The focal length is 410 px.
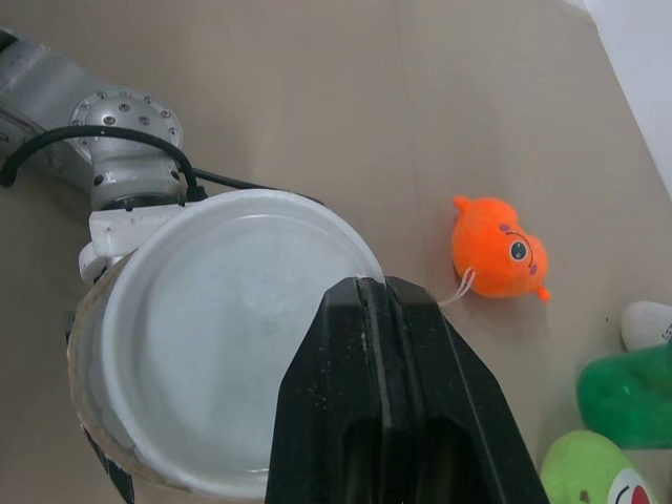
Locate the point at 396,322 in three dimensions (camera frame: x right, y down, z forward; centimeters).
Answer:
(1.0, 1.2, 7.3)

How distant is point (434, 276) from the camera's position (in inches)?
13.26

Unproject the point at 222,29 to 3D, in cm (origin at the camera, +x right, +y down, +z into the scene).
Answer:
(-9.9, -19.2, 35.0)

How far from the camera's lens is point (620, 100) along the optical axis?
0.601 m

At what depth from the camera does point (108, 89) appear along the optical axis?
227 millimetres

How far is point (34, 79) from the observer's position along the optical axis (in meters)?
0.213

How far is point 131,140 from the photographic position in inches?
8.26

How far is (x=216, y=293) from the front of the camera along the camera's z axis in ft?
0.336

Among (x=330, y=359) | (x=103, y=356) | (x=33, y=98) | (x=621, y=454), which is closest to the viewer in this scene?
(x=330, y=359)

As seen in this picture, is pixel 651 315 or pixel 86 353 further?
pixel 651 315

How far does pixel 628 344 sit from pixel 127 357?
0.439 meters

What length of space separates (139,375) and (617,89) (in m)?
0.743

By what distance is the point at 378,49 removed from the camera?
0.428 meters

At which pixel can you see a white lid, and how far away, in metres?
(232, 336), 0.102 metres

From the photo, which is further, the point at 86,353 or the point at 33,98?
the point at 33,98

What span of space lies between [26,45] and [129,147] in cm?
8.1

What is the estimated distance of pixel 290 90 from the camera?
1.161ft

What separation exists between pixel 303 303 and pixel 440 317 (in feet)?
0.140
